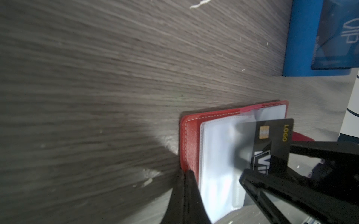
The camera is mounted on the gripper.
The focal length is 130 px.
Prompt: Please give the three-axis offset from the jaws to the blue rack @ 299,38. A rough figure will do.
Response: 13cm right, then 9cm up, then 9cm forward

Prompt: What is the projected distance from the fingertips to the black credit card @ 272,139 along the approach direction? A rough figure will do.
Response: approx. 3cm

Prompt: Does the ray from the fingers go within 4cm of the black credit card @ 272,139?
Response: nope

